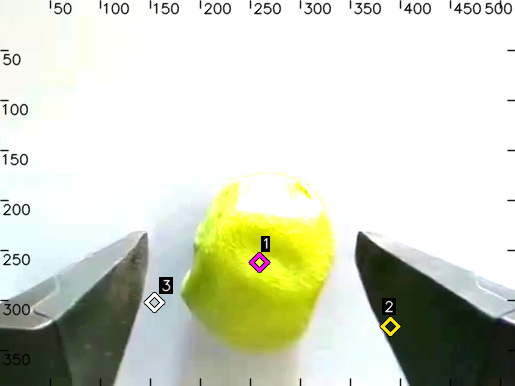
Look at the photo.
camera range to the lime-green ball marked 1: 9.8 cm.
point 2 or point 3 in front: Point 2.
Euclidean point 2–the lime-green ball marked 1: 3.7 cm.
